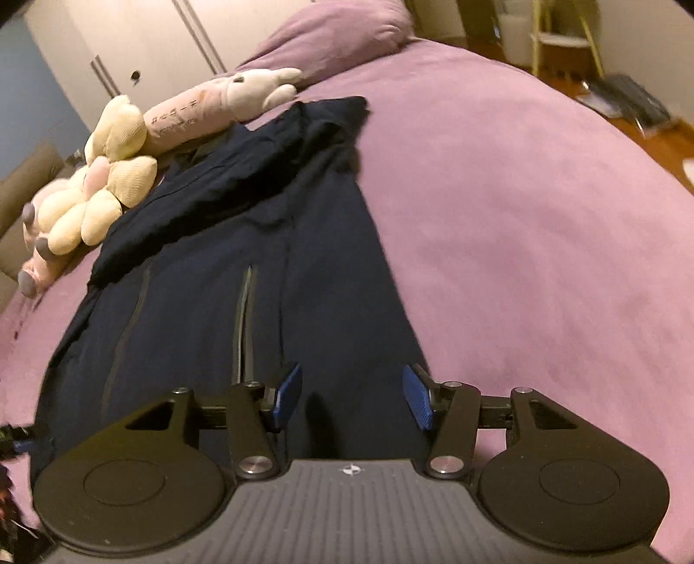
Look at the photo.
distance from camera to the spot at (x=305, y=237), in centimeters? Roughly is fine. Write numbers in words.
twenty-seven centimetres
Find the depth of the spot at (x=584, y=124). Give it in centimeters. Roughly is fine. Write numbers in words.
twenty-five centimetres
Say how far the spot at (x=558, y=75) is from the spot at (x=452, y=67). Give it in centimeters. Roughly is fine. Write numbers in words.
one hundred sixty-eight centimetres
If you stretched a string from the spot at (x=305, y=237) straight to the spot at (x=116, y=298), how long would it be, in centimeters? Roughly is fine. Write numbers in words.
thirty centimetres
